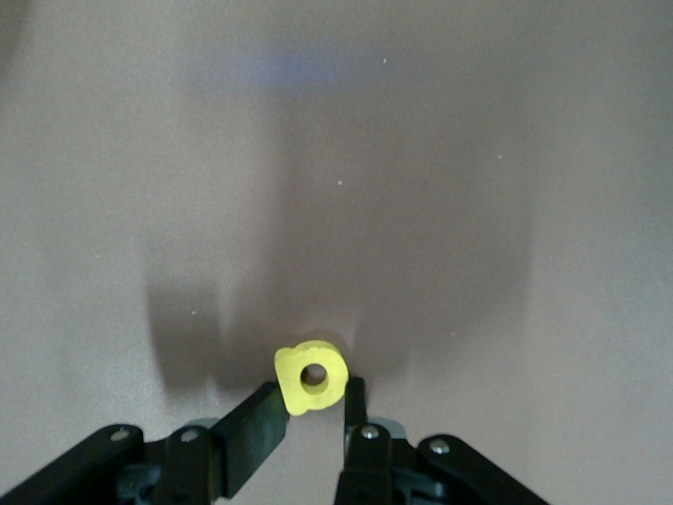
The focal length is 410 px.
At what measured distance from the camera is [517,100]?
0.146m

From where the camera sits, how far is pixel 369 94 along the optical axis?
139 mm

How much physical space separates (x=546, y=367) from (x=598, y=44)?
12.4 cm

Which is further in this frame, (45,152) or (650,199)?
(650,199)

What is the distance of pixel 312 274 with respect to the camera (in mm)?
147

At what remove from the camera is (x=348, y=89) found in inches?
5.44

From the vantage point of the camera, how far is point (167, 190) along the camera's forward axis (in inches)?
5.36

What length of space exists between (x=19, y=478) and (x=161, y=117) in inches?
5.45

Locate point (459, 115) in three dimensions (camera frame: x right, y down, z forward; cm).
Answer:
(4.3, -4.9, 14.4)

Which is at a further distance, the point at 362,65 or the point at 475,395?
the point at 475,395

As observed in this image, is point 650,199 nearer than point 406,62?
No

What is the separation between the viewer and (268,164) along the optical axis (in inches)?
5.47

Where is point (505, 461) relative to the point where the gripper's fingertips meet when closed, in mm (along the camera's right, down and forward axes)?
(81, 28, 6)

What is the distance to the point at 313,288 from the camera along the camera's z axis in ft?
0.486

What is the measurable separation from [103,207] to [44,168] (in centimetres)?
2.1

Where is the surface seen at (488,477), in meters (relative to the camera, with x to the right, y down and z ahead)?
(0.036, 0.054, 0.097)

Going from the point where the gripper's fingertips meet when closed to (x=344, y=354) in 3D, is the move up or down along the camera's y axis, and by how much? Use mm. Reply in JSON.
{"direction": "up", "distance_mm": 22}

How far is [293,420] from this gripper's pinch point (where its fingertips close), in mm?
11

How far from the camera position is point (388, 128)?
142 millimetres

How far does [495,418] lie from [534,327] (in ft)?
0.134

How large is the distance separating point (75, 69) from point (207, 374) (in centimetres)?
11.0

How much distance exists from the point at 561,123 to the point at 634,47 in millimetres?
38

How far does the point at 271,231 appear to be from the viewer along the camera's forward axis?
143mm

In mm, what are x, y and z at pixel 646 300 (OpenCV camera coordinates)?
(127, 19, 166)

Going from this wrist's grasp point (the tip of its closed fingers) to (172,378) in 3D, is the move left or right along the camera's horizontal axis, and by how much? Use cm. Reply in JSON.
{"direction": "left", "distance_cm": 4.9}
